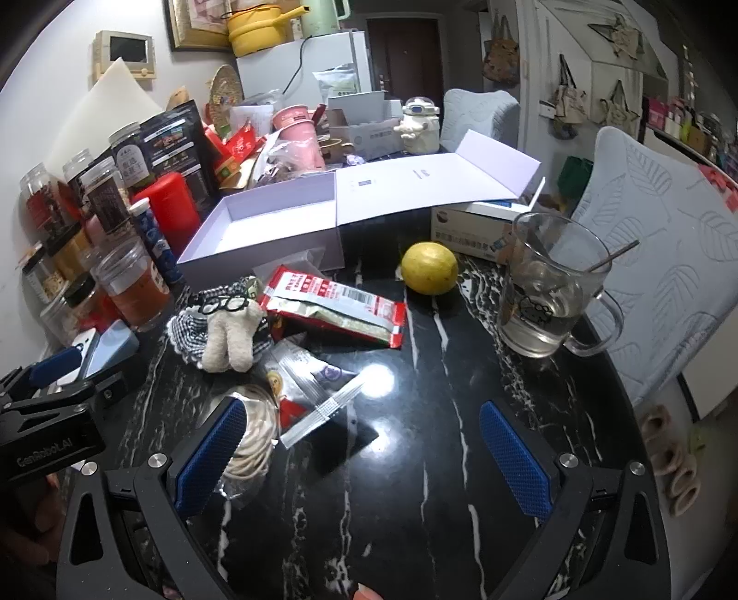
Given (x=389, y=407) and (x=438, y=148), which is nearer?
(x=389, y=407)

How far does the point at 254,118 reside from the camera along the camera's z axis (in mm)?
531

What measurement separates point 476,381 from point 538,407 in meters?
0.061

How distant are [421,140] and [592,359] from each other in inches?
25.49

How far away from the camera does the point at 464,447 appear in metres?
0.187

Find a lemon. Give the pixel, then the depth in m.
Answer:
(429, 268), 0.264 m

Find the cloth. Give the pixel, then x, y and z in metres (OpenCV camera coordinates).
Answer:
(185, 330), at (-0.181, 0.016, 0.247)

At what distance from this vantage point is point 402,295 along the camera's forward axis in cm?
30.7

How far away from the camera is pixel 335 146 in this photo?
1.893ft

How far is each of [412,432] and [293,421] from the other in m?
0.091

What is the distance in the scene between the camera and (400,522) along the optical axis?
15.5cm

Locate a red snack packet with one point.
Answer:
(332, 314)

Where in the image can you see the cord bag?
(252, 434)

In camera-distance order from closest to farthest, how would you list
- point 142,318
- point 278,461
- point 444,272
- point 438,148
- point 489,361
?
point 278,461 → point 489,361 → point 444,272 → point 142,318 → point 438,148

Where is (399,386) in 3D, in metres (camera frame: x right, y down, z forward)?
(0.030, 0.059, 0.232)

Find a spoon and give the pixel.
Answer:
(613, 256)

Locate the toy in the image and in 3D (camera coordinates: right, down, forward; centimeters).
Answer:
(229,337), at (-10.4, 1.7, 20.2)

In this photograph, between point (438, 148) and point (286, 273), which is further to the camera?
point (438, 148)

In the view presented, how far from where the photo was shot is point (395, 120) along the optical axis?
645mm

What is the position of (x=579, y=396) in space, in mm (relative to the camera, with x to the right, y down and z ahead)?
(194, 73, 193)

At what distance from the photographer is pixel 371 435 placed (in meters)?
0.204

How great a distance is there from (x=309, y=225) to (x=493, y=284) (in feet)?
0.959

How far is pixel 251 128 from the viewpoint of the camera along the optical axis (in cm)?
52.2
